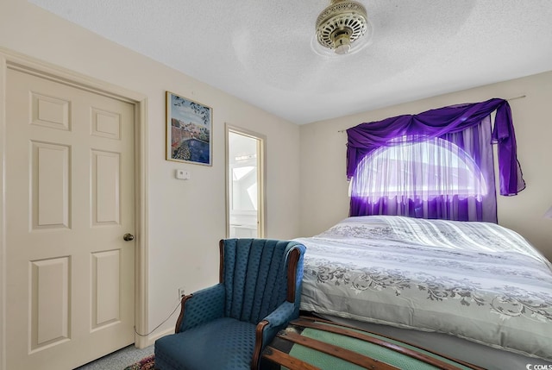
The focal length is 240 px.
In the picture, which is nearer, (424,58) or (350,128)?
(424,58)

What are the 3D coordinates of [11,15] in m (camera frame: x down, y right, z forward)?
(-1.01, -1.58, 1.45)

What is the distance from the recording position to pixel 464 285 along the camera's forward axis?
1234mm

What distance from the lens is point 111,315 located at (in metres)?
1.88

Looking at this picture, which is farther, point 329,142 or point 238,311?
point 329,142

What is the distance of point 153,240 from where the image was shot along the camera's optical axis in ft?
6.74

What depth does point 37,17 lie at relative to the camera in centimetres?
154

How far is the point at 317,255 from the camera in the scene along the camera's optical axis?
6.11 feet

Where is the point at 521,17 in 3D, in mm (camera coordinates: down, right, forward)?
(-1145, 1679, 1650)

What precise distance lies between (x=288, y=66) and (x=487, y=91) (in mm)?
2263

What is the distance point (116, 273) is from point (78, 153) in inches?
37.9

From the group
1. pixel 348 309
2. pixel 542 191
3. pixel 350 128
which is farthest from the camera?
pixel 350 128

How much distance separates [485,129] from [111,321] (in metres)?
4.02

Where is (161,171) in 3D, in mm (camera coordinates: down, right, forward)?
(-123, -1019, 2150)

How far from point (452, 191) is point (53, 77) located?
378 centimetres

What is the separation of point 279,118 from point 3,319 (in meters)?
3.32

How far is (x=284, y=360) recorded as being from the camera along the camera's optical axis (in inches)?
43.7

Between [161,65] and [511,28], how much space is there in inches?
110

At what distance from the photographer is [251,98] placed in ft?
9.73

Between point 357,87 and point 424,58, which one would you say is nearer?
point 424,58

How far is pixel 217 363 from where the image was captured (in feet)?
3.64

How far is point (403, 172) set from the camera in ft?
10.1

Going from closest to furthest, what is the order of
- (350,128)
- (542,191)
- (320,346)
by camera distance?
(320,346), (542,191), (350,128)
